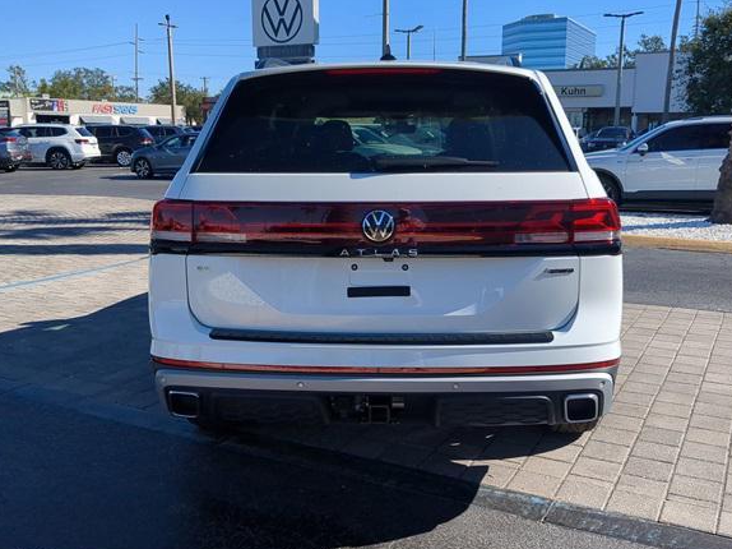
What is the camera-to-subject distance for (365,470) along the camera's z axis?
371cm

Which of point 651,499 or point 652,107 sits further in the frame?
point 652,107

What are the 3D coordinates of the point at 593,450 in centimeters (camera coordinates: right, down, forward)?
(124, 96, 387)

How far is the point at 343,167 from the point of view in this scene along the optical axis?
3050mm

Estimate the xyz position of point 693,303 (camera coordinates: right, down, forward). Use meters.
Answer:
(3.33, 0.29, 7.21)

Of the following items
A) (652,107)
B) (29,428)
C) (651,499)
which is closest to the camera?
(651,499)

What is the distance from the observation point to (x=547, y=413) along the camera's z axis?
2880mm

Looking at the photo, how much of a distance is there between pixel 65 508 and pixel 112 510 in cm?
23

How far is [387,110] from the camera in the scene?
3470 millimetres

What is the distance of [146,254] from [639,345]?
6927mm

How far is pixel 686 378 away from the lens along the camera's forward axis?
16.2 ft

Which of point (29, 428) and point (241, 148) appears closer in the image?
point (241, 148)

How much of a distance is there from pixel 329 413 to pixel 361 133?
1.37 meters

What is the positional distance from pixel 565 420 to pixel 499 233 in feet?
2.68

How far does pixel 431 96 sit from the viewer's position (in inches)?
134

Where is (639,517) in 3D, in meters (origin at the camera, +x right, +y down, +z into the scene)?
(1.23, 1.10, 3.19)

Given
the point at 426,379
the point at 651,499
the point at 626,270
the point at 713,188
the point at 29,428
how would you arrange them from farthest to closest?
the point at 713,188
the point at 626,270
the point at 29,428
the point at 651,499
the point at 426,379

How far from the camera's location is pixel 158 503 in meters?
3.43

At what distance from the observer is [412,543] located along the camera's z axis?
10.0 feet

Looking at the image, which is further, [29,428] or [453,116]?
[29,428]

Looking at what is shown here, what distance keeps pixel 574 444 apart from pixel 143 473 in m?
2.32

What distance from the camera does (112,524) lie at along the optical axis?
3.25 m

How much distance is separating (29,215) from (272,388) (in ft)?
44.0
